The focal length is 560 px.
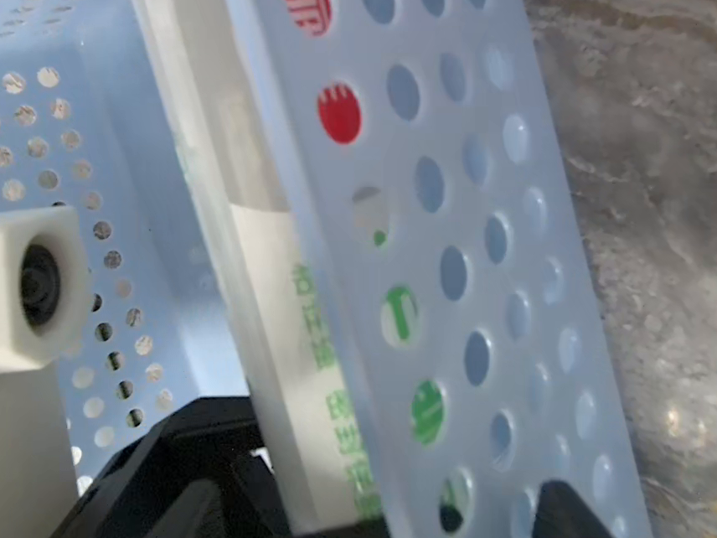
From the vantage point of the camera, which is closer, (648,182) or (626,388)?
(648,182)

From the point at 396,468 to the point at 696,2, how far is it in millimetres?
95

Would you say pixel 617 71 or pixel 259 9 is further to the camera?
pixel 617 71

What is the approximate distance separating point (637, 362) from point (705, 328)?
0.061 ft

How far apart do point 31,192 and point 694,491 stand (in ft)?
0.890

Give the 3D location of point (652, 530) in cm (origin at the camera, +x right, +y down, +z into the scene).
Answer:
(7.7, 6.2, 15.1)

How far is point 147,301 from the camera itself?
0.294 meters

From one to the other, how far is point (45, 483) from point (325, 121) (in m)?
0.126

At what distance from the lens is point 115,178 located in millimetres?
282

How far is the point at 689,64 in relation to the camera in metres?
0.103

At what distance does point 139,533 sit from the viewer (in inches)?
6.31

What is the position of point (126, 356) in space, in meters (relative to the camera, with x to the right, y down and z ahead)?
(-0.113, 0.038, 0.289)

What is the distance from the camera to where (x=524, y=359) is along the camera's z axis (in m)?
0.113

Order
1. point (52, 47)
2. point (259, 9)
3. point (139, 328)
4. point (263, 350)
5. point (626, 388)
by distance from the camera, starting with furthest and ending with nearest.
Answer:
point (139, 328), point (52, 47), point (626, 388), point (263, 350), point (259, 9)

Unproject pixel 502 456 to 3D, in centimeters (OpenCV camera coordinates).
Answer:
(2.6, 3.1, 10.5)

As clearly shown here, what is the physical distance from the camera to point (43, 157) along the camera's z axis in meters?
0.262

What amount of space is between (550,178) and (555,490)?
6.1 cm

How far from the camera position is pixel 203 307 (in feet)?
0.909

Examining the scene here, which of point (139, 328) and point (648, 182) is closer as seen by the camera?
point (648, 182)

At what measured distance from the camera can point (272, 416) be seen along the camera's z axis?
122 mm

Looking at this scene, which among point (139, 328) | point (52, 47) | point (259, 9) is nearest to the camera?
point (259, 9)

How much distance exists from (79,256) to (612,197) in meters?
0.133

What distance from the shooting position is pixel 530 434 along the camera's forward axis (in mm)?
112
